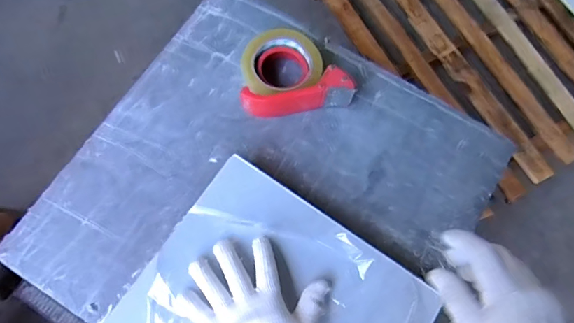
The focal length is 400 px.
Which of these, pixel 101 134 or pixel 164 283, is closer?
pixel 164 283

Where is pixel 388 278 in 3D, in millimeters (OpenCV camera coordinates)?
(117, 136, 467)

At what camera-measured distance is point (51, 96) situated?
1258 mm

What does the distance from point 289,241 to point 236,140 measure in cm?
16.4

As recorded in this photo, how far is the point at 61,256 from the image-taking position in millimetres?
504

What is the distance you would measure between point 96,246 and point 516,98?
125.2 cm

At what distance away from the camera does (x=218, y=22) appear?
0.618m

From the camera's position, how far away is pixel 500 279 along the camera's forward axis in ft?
1.135

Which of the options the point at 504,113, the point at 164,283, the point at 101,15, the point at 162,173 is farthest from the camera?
the point at 101,15

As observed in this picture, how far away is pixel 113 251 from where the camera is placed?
0.508m

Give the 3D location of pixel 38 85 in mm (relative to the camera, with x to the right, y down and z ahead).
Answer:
(-781, -239, 1266)

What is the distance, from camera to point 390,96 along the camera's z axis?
59.1cm

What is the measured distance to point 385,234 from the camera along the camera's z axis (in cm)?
52.8

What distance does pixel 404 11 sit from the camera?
1350 millimetres

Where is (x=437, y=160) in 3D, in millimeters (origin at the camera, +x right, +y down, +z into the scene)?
(209, -1, 558)

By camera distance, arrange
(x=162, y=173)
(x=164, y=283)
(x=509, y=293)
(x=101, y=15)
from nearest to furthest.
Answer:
(x=509, y=293), (x=164, y=283), (x=162, y=173), (x=101, y=15)

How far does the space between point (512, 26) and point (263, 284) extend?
133.7cm

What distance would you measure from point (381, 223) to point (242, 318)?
22.3cm

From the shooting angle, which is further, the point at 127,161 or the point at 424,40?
the point at 424,40

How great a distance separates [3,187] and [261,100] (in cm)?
95.0

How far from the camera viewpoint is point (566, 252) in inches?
46.95

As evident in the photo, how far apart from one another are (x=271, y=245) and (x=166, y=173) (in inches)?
7.12

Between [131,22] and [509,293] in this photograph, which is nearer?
[509,293]
